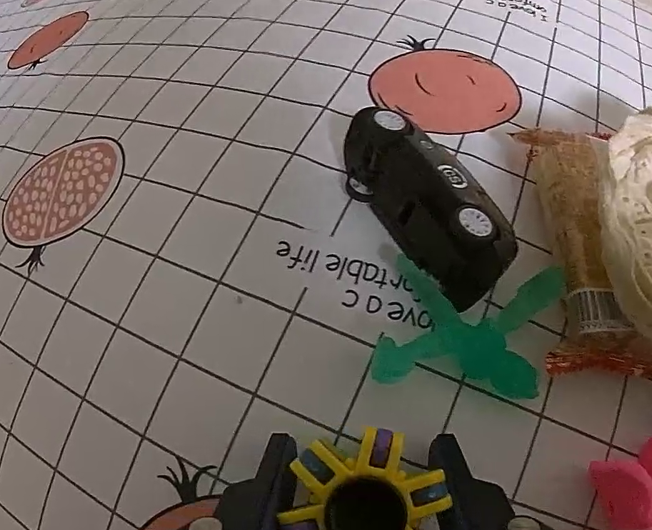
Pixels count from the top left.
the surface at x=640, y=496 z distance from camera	9.0 centimetres
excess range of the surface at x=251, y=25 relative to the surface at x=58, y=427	8.8 centimetres
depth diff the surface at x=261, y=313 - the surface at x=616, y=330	3.6 centimetres
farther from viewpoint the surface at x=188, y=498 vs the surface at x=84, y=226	the surface at x=84, y=226
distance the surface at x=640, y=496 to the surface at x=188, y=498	13.9 centimetres
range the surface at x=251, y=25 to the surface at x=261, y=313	17.1 centimetres
